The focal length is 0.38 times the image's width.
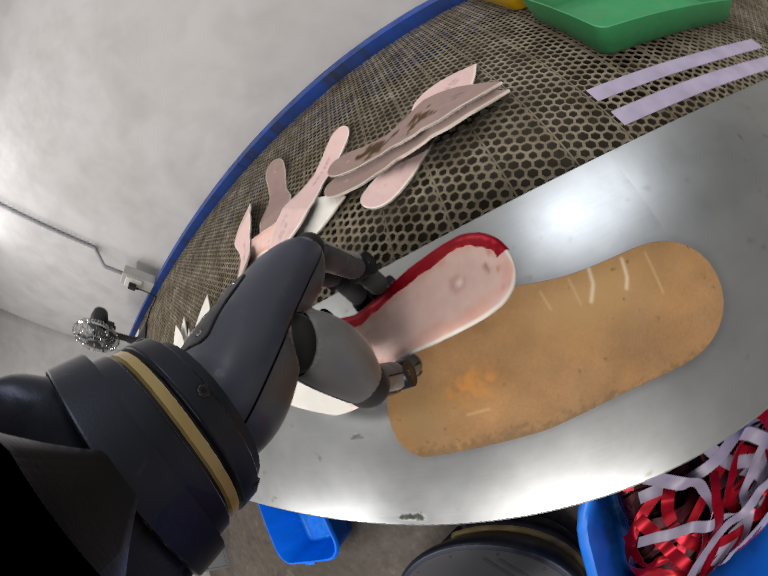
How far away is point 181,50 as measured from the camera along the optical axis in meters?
0.41

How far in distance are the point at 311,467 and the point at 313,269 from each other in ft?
0.80

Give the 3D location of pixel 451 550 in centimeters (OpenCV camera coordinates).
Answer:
(16.2, 62.8, 48.4)

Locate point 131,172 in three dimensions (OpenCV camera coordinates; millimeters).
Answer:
(-832, -380, 650)

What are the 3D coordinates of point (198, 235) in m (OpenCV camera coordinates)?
(-0.611, -0.173, 0.815)

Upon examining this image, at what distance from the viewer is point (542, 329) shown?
0.577ft

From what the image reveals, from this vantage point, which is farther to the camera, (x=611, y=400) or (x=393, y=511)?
(x=393, y=511)

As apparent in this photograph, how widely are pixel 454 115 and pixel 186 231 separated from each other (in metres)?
0.95

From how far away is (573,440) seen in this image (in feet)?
0.46

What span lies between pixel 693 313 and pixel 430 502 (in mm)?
232

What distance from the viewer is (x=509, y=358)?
18.4cm

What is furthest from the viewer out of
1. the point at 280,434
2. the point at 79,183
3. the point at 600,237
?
the point at 79,183

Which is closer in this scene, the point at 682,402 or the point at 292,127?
the point at 682,402

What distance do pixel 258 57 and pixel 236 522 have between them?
7.903ft

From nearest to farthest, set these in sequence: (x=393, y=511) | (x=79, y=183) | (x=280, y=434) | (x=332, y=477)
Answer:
(x=393, y=511), (x=332, y=477), (x=280, y=434), (x=79, y=183)

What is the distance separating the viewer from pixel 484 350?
7.73 inches

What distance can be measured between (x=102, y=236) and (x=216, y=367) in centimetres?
139.8

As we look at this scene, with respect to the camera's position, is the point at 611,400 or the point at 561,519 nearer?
the point at 611,400

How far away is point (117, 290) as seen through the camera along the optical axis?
1147 mm

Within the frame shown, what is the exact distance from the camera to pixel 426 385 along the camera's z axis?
8.44 inches

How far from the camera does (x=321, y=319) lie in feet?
0.33

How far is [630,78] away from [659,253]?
0.676 feet

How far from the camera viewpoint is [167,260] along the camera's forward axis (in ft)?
3.10
